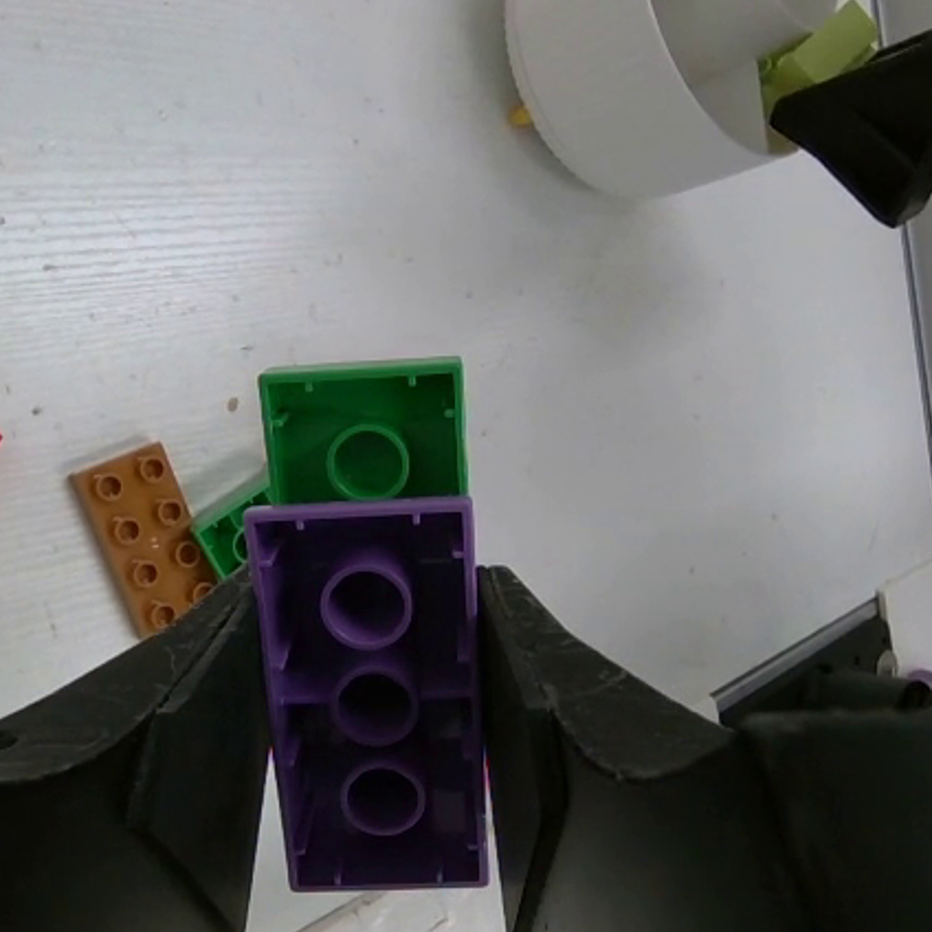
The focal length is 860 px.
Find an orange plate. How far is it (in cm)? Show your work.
Pixel: (146, 537)
Endpoints: (104, 555), (189, 518)
Span in the image = √((189 − 104)² + (555 − 518)²) = 93 px
Actual span ≈ 3.1 cm
Distance from the camera = focal length × actual span ÷ span in the image = 860 × 3.1 ÷ 93 = 28.7 cm
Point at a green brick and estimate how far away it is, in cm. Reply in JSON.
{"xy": [363, 434], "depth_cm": 13.8}
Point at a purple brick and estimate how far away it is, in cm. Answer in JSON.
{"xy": [368, 706], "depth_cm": 13.2}
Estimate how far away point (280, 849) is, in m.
0.334
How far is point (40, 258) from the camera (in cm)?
28.7
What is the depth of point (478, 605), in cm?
12.5
